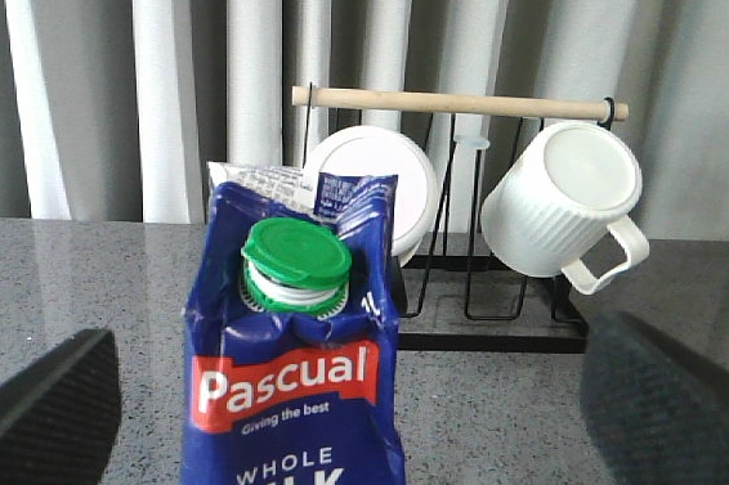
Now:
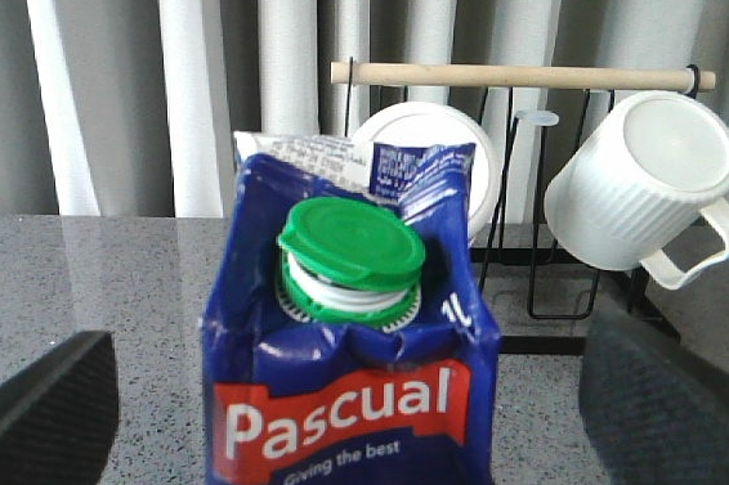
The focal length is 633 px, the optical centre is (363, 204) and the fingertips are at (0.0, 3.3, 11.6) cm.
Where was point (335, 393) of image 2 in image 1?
[281, 364]
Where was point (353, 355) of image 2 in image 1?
[295, 337]
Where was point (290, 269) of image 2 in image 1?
[250, 272]
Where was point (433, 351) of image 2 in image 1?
[353, 334]
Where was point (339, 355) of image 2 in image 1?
[284, 336]
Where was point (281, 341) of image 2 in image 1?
[242, 325]
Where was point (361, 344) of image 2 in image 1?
[300, 328]
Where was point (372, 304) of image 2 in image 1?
[310, 299]
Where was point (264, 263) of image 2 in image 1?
[230, 267]
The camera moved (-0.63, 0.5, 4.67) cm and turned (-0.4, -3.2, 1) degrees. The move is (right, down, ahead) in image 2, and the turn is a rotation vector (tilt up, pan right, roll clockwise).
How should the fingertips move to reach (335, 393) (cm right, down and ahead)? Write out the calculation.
Same point in image 1: (281, 364)
Lens distortion: small
With the camera's turn undone = (281, 364) rotated by (0.4, 3.2, -1) degrees = (320, 360)
Parallax in y = 360 - 393 = -33 px
Pixels from centre = 360 - 204 = 156 px
Depth = (focal length * move down - pixels from centre * move ahead) / parallax = (633 * 0.5 - 156 * 4.67) / (-33) = (316.5 - 728.52) / (-33) = -412.02 / (-33) = 12.5 cm
Right of the camera = (x - centre x) * depth / focal length = (335 - 363) * 12.5 / 633 = -0.6 cm
Down from the camera = (y - centre y) * depth / focal length = (393 - 204) * 12.5 / 633 = 3.7 cm
Offset = (right, down, depth) - fingertips = (-0.6, 3.7, 12.5) - (0.0, 3.3, 11.6) = (-0.6, 0.4, 0.9) cm
Between the fingers? maybe
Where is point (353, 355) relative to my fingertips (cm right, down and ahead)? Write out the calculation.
Same point in image 1: (295, 337)
Lens distortion: small
With the camera's turn undone = (295, 337) rotated by (0.4, 3.2, -1) degrees = (333, 333)
Parallax in y = 333 - 355 = -22 px
Pixels from centre = 333 - 204 = 129 px
Depth = (focal length * move down - pixels from centre * move ahead) / parallax = (633 * 0.5 - 129 * 4.67) / (-22) = (316.5 - 602.43) / (-22) = -285.93 / (-22) = 13.0 cm
Right of the camera = (x - centre x) * depth / focal length = (353 - 363) * 13.0 / 633 = -0.2 cm
Down from the camera = (y - centre y) * depth / focal length = (355 - 204) * 13.0 / 633 = 3.1 cm
Offset = (right, down, depth) - fingertips = (-0.2, 3.1, 13.0) - (0.0, 3.3, 11.6) = (-0.2, -0.2, 1.4) cm
Between the fingers? maybe
